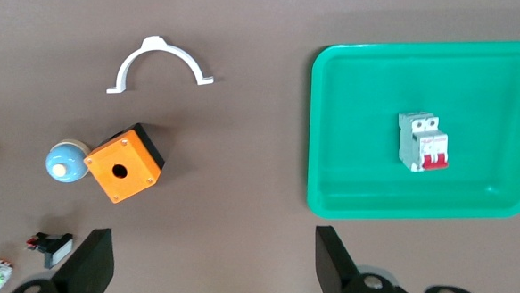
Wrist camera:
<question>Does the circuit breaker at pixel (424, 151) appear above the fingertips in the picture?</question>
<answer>Yes.</answer>
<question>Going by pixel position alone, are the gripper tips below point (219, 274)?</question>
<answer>No.</answer>
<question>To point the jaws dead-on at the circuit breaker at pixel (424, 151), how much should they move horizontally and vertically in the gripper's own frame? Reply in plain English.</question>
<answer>The sideways and vertical offset from the gripper's axis to the circuit breaker at pixel (424, 151) is 10.2 inches to the right and 1.2 inches down.</answer>
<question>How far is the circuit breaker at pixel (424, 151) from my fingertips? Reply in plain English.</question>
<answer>The circuit breaker at pixel (424, 151) sits 15.0 inches from the gripper's fingertips.</answer>
